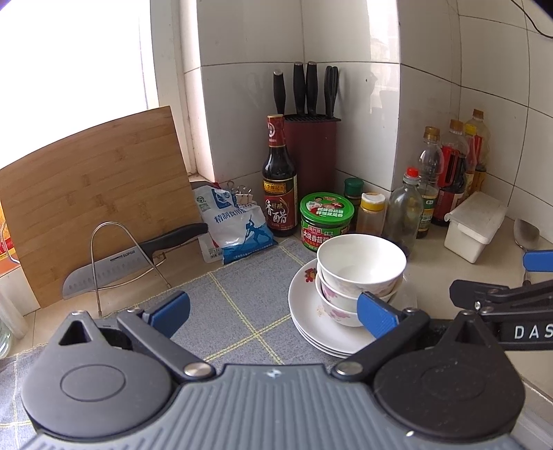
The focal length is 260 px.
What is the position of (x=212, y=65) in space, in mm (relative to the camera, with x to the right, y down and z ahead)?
(-117, -316, 406)

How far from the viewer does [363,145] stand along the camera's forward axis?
484 mm

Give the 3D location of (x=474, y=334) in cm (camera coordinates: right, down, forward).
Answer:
(7.1, 3.6, 6.5)

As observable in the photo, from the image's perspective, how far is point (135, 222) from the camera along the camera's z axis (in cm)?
39.5

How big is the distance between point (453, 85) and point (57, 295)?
1.036 metres

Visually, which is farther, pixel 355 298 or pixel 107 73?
pixel 107 73

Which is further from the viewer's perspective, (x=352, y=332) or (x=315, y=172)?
(x=315, y=172)

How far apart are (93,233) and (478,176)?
90.2 cm

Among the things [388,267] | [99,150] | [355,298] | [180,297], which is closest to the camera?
[180,297]

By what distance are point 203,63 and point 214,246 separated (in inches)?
14.13

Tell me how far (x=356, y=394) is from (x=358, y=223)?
0.475m

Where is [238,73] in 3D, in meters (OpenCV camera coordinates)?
(-0.070, -0.316, 0.442)

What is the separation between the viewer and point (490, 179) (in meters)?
0.579

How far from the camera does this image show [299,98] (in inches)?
19.62

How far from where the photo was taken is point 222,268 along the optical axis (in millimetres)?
465

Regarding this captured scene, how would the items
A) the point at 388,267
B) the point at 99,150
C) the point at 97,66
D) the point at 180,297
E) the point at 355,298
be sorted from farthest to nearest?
the point at 97,66
the point at 99,150
the point at 388,267
the point at 355,298
the point at 180,297

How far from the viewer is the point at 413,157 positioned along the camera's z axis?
0.453 metres

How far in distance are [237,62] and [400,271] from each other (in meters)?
0.469

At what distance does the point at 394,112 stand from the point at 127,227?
50.9 centimetres

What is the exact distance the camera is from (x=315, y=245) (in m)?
0.484

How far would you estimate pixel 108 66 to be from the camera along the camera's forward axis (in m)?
0.415

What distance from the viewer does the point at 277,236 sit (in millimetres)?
541

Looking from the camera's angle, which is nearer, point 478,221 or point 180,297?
point 180,297
